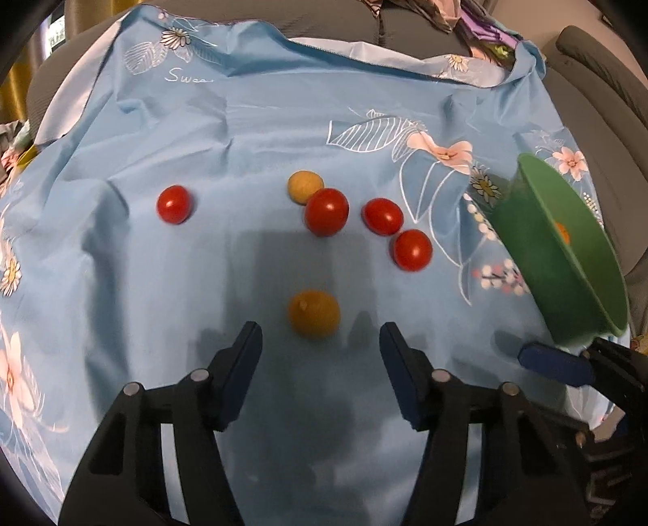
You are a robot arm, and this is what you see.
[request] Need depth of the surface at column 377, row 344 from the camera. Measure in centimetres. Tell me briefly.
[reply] It's roughly 14.0 centimeters from the lens.
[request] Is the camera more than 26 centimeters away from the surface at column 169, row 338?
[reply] no
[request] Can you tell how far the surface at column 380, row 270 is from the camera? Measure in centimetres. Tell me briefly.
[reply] I'd say 16.5 centimeters.
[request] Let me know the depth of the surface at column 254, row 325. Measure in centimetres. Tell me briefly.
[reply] The depth is 10.3 centimeters.
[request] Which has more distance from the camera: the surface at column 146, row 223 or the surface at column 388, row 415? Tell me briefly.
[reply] Looks like the surface at column 146, row 223.
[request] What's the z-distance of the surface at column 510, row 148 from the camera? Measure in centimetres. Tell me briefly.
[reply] Estimated at 36.8 centimeters.
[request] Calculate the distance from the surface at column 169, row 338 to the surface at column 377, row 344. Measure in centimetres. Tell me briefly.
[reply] ~12.3 centimeters
